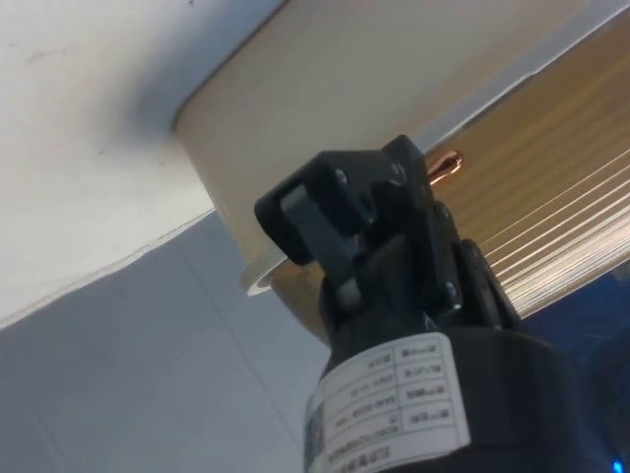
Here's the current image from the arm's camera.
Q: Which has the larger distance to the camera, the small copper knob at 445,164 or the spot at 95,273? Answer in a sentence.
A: The spot at 95,273 is further away.
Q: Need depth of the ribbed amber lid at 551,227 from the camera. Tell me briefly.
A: Roughly 14.2 inches from the viewpoint.
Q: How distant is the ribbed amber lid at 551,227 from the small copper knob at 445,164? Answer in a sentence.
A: The distance is about 3.1 inches.
